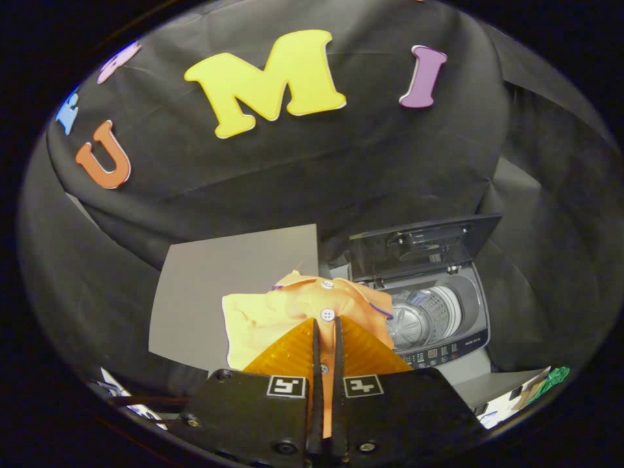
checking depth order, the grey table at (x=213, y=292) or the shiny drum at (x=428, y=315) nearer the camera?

That's the grey table.

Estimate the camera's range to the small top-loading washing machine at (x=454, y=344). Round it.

Somewhere near 39 cm.

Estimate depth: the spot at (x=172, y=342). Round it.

27 cm, roughly.

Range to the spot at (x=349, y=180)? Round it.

Estimated at 72 cm.

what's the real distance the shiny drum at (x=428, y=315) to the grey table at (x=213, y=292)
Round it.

Somewhere around 63 cm.

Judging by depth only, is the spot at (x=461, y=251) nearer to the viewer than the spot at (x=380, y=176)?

Yes

